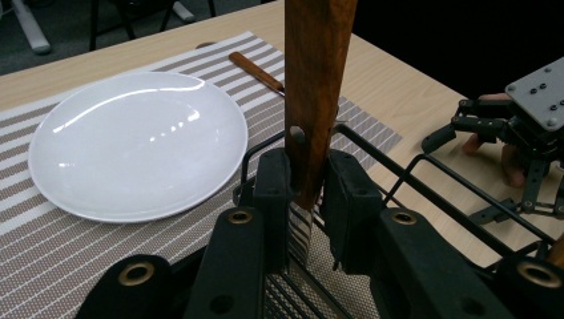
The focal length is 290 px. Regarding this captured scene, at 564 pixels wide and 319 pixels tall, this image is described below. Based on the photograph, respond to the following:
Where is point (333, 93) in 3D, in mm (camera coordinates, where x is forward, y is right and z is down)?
(78, 14, -18)

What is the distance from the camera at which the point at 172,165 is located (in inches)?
11.20

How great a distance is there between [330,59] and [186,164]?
24.3 centimetres

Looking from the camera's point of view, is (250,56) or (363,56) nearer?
(250,56)

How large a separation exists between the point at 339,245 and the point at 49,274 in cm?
23.9

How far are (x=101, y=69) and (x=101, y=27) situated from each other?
145.2 cm

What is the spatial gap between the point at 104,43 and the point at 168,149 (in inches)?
58.73

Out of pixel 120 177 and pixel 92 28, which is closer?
pixel 120 177

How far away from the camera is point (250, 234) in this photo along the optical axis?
0.211 ft

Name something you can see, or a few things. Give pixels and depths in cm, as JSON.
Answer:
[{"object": "wooden-handled knife", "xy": [313, 100], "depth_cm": 8.1}]

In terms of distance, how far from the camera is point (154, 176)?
274 mm

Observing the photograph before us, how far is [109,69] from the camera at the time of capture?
37.1 cm

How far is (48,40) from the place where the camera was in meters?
1.418

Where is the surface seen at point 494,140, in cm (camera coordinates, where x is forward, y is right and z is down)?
(32.2, 23.8, -2.2)

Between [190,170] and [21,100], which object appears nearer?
[190,170]

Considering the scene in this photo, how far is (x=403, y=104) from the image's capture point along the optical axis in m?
0.405

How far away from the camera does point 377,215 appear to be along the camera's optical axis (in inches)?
3.02

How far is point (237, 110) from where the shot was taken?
0.326 m
